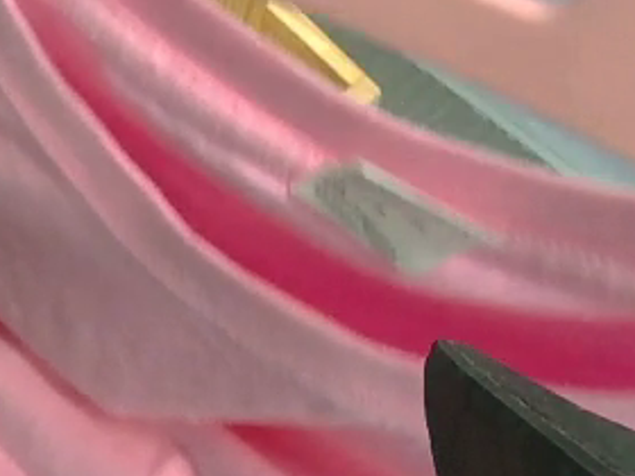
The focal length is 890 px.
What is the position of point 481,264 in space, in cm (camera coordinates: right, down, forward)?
(3.1, 0.5, 17.8)

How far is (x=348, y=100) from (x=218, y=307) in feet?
0.21

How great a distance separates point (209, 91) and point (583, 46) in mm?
77

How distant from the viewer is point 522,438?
112mm

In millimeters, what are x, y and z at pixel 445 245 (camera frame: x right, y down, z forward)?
(24, 2, 177)

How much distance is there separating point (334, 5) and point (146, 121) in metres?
0.06

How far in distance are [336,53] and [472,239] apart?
0.40 meters

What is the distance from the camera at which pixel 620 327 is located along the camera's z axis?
0.560 feet

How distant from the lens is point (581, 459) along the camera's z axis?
98 mm

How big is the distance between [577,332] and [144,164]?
9.8cm

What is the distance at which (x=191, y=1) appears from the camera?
0.579ft

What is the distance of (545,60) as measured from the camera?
13.9cm

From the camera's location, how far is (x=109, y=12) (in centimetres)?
18.3

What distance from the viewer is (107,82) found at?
0.19 m

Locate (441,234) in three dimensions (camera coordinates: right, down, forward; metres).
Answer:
(0.023, -0.001, 0.175)

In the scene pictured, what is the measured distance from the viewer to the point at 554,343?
18.0 cm

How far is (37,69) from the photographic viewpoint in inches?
7.33
